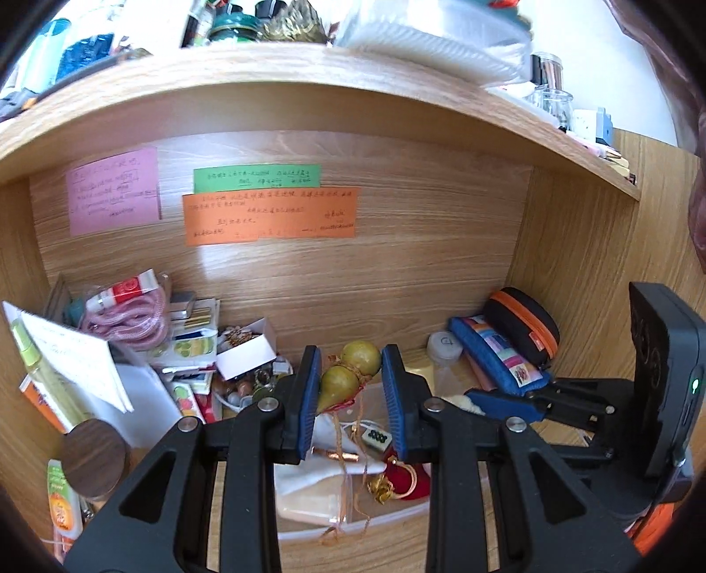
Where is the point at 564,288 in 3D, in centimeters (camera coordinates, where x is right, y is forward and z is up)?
(34.4, 34.3, -0.4)

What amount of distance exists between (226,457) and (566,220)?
19.07 inches

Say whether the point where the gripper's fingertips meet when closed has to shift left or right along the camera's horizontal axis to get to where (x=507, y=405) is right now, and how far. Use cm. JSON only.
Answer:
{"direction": "right", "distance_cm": 10.0}

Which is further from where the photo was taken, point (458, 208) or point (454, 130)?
point (458, 208)

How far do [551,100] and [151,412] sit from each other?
53.5cm

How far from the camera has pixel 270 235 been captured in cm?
30.7

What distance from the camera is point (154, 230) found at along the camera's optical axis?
0.826 ft

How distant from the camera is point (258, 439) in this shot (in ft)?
0.198

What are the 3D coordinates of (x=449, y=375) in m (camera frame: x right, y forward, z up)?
(0.124, 0.320, -0.116)

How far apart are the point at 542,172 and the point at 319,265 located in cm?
40.1

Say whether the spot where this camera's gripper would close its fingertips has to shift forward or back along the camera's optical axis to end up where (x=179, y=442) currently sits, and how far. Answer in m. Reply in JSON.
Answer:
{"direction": "back", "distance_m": 0.076}

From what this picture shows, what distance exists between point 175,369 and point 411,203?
34.2cm

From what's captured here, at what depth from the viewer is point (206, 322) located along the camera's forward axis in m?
0.269

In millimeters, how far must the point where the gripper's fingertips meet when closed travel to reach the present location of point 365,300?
266

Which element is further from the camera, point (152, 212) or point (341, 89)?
point (152, 212)

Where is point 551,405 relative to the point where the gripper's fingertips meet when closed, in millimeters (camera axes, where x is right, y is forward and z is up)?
(132, 1, -45)

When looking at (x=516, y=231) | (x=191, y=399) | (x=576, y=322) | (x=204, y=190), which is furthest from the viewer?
(x=516, y=231)

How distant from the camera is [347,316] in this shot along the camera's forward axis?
1.301 feet

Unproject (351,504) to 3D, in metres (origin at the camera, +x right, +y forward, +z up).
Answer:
(-0.002, 0.215, -0.229)

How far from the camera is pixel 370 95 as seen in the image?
0.278 feet

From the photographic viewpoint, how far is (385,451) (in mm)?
278

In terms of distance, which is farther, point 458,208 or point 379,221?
point 458,208

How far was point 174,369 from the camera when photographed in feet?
0.708

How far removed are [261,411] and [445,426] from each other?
0.177 feet

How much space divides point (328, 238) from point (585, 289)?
393 millimetres

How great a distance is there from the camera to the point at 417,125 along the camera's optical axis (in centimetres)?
16.6

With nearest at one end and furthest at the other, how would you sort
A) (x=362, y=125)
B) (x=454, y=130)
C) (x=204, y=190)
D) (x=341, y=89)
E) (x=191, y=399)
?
1. (x=341, y=89)
2. (x=454, y=130)
3. (x=362, y=125)
4. (x=191, y=399)
5. (x=204, y=190)
